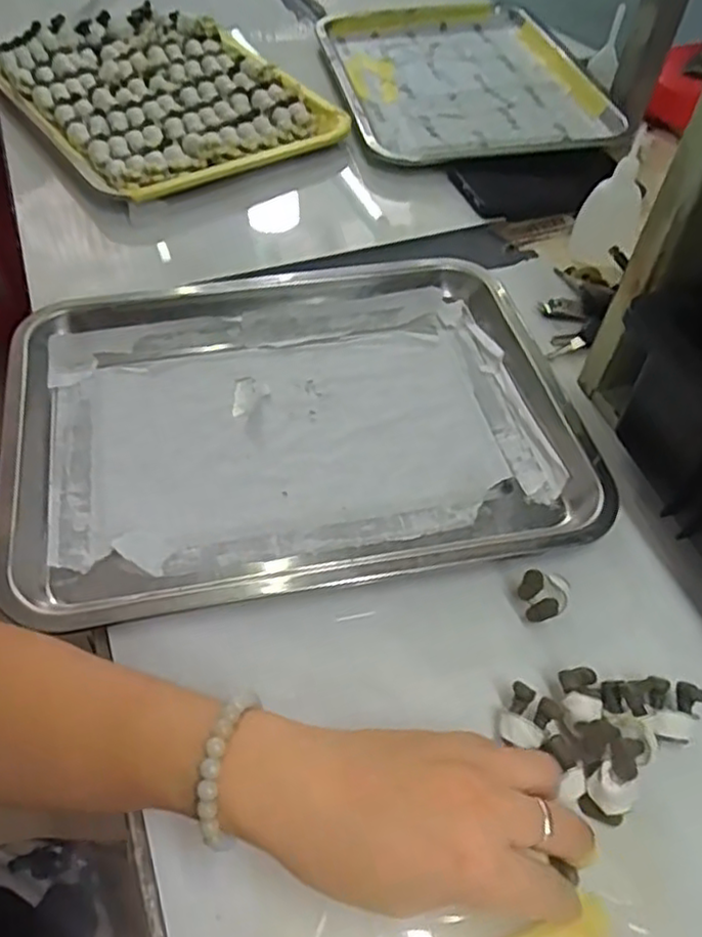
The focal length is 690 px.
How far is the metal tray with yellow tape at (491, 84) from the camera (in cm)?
73.5
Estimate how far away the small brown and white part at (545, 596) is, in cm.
36.6
